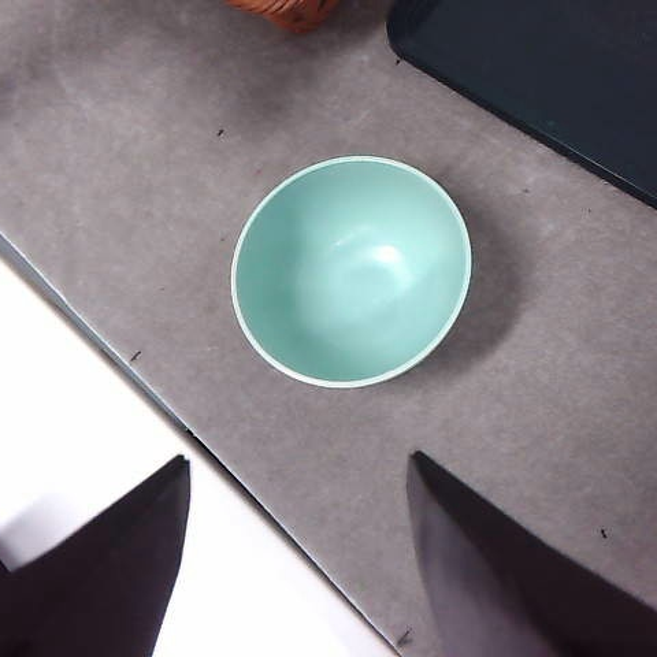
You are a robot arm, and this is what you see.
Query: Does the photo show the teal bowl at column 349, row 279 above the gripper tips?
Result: Yes.
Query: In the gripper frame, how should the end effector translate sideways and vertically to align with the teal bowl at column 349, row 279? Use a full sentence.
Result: The in-plane displacement from the gripper axis to the teal bowl at column 349, row 279 amounts to 3.1cm right and 3.3cm down.
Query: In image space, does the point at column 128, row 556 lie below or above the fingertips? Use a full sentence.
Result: In the picture, the point at column 128, row 556 is below the fingertips.
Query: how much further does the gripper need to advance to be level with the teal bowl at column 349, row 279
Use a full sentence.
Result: The fingertips would draw even with the teal bowl at column 349, row 279 after a forward move of 24.3cm.
